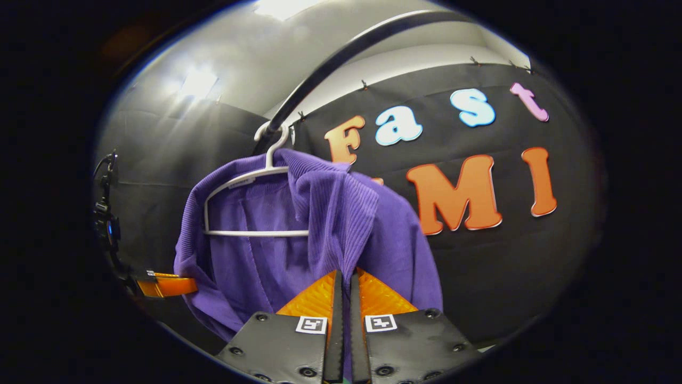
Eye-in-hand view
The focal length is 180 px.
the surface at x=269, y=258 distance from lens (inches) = 8
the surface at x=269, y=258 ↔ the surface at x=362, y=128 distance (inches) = 34
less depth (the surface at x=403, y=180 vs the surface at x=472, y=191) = surface at x=472, y=191
